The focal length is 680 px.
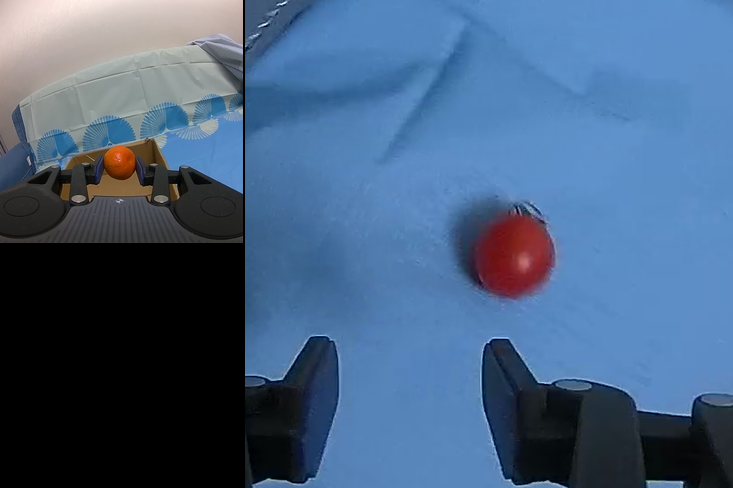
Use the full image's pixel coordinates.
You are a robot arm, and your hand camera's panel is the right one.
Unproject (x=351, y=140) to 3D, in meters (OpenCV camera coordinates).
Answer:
(-0.052, -0.039, 0.250)

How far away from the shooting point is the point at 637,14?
34.4 cm

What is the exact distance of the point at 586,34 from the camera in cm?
32.4

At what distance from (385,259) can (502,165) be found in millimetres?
68

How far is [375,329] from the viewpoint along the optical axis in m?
0.24

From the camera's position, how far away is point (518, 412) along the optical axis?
0.11 metres

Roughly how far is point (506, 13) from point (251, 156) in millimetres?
145

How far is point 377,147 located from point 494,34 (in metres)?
0.09

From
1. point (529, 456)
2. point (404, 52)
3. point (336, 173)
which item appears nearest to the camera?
point (529, 456)

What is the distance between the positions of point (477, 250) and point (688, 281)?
115 millimetres

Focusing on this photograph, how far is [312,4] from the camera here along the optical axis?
27.0 cm

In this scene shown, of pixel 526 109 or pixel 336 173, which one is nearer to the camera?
pixel 336 173

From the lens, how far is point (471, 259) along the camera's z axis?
0.865 feet

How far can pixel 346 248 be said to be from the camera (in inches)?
9.41

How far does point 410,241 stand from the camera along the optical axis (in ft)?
0.83

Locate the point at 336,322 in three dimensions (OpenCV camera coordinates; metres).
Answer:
(-0.053, 0.028, 0.230)

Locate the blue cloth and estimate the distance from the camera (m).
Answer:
(616, 148), 0.312 m

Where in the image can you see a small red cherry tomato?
(512, 255)
